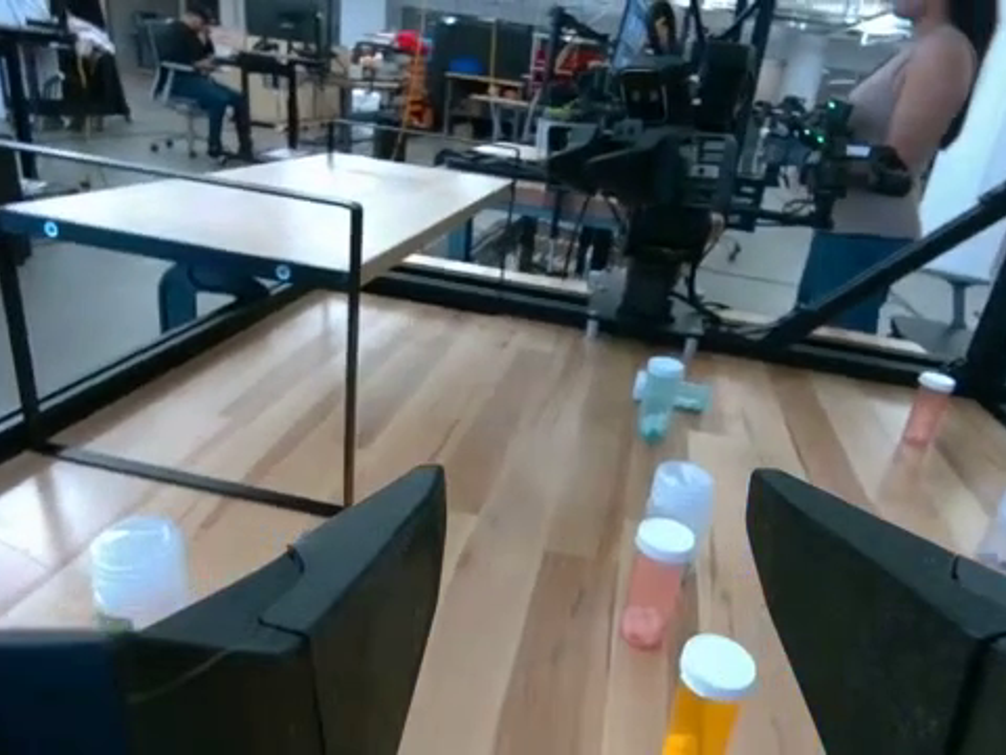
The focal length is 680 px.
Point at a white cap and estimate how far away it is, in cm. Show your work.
Location: (715, 659)
Endpoints: (680, 667), (755, 667)
Span in pixels = 755 − 680 = 75 px
Real span ≈ 2.7 cm
Distance from the camera = focal length × real span / span in pixels = 680 × 2.7 / 75 = 24.5 cm
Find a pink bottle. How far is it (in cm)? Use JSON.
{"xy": [663, 542], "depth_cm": 31.1}
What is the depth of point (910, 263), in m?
0.684
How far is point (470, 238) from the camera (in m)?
1.849
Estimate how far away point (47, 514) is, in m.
0.359
